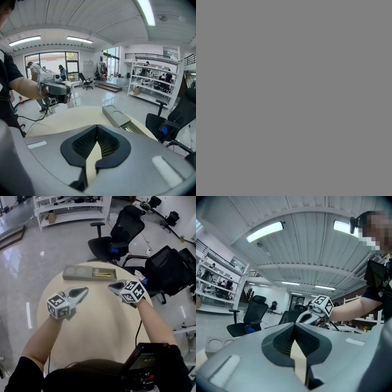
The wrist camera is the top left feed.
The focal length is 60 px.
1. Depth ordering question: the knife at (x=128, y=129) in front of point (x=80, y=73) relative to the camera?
Yes.
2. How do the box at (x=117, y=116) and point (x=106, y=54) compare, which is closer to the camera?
The box at (x=117, y=116) sits closer.
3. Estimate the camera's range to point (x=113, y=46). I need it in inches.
102.2 in, roughly.
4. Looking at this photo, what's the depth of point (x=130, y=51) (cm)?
Somewhere near 565.5 cm.
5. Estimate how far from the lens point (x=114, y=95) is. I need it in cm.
270.0 cm.
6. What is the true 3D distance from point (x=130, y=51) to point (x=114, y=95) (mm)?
7478 mm
